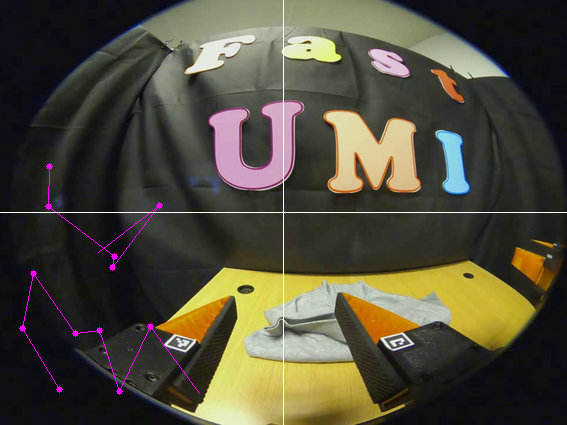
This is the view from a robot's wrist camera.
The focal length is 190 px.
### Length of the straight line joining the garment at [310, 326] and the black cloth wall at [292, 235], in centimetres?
33.3

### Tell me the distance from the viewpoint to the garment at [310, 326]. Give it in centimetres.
29.3

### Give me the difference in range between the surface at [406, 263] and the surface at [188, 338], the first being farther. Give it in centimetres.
50.9

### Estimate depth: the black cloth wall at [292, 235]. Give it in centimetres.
58.2

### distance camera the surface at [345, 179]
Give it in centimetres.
54.0

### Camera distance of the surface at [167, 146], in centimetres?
52.7

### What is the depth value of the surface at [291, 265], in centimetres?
60.8

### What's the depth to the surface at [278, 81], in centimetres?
49.0

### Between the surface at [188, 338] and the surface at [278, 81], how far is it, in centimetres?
71.3

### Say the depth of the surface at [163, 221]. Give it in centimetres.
55.9

